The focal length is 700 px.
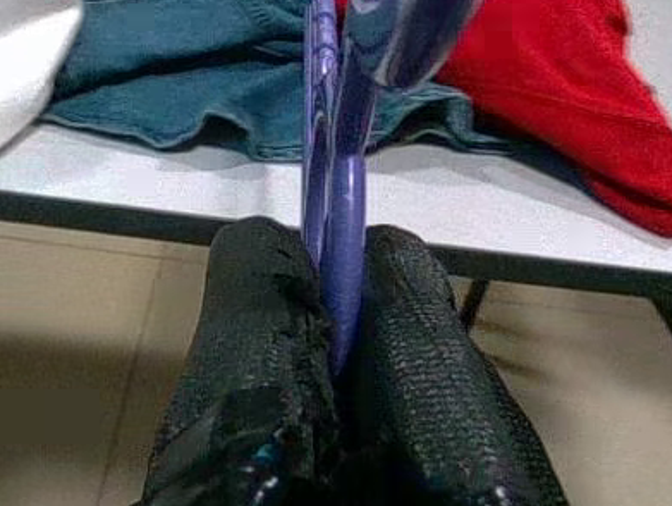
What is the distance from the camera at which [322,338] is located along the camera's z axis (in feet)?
0.226

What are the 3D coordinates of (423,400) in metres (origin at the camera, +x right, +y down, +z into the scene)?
(0.007, 0.013, 0.062)

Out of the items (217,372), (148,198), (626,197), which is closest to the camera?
(217,372)

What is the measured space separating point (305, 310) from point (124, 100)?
0.957 feet

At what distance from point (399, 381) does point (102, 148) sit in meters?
0.273

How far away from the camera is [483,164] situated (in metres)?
0.359

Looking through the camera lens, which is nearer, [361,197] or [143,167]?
[361,197]

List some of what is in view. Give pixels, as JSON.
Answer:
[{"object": "purple bar", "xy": [336, 129]}]

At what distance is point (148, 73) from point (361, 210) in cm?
30.2

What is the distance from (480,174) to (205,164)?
0.446 ft

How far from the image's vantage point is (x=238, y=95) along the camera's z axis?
32.7 centimetres

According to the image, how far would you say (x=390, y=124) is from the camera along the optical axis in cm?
32.8

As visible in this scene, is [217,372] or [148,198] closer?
[217,372]

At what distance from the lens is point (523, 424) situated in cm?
6.5

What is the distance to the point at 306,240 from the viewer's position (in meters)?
0.089

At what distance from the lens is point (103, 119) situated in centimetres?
31.5

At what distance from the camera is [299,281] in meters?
0.074

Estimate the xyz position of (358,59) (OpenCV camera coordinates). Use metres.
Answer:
(0.002, -0.017, 0.062)
